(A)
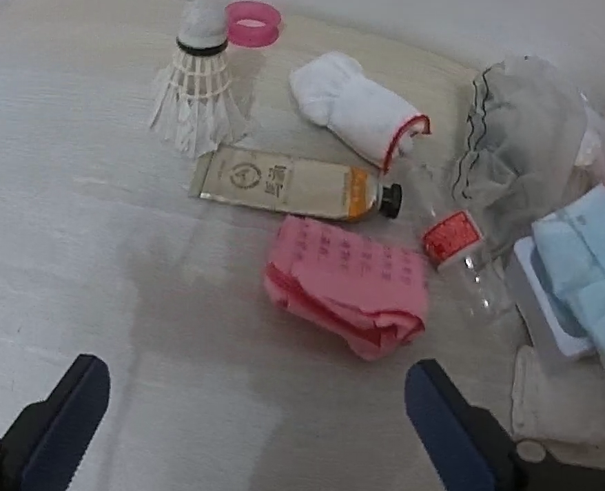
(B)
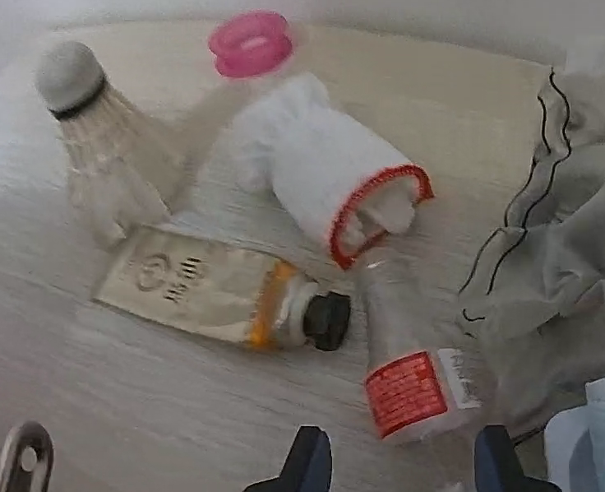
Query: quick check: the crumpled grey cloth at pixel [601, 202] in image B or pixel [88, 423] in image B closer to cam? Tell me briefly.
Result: The crumpled grey cloth at pixel [601, 202] in image B is closest.
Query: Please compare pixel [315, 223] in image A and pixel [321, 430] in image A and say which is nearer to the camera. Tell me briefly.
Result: Pixel [321, 430] in image A is closer to the camera.
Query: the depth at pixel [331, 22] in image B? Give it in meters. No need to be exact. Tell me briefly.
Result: Maybe 0.25 meters.
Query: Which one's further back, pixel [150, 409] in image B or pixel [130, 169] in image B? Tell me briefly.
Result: My answer is pixel [130, 169] in image B.
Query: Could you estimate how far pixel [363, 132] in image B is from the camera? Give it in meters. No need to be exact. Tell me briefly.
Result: Somewhere near 0.17 meters.
